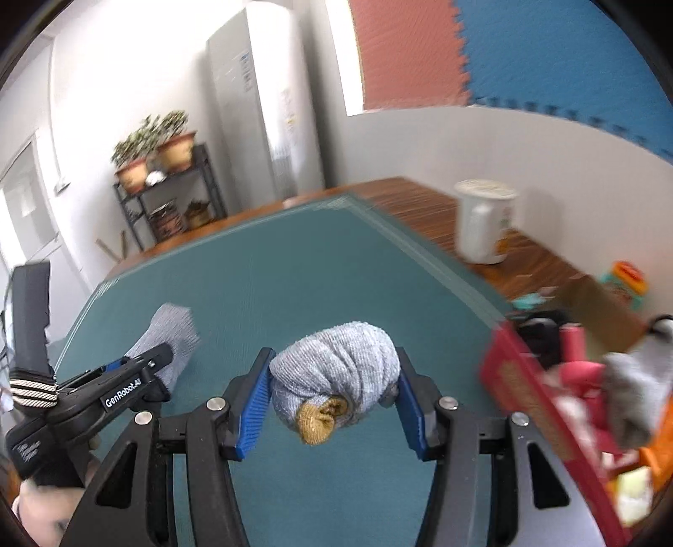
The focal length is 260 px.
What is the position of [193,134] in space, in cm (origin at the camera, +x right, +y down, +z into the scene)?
(-76.0, -84.7, 110.1)

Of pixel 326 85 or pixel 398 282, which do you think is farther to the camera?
pixel 326 85

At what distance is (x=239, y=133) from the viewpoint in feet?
3.692

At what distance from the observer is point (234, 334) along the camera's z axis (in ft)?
0.929

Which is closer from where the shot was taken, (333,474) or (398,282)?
(333,474)

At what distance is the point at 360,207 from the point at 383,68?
549mm

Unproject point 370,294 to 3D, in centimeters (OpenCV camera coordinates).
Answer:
(4.7, 0.9, 30.1)

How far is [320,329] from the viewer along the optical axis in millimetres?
269

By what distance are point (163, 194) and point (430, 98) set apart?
1.628 metres

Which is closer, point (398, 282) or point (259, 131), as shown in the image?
point (398, 282)

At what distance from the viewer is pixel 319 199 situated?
635 mm

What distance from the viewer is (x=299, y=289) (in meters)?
0.333

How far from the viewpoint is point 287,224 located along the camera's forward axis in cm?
52.9

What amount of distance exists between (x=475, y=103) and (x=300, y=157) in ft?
3.216

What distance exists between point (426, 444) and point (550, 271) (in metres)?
0.370

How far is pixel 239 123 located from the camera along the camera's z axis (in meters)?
1.089

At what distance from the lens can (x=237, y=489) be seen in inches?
5.51

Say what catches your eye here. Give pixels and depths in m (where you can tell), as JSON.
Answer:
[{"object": "grey glove", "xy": [175, 330], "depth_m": 0.212}, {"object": "white lidded jug", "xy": [484, 223], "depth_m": 0.274}, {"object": "bare wooden tabletop", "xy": [421, 206], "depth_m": 0.505}, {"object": "brown cardboard box", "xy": [597, 307]}, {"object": "red container", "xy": [515, 379], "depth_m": 0.137}]
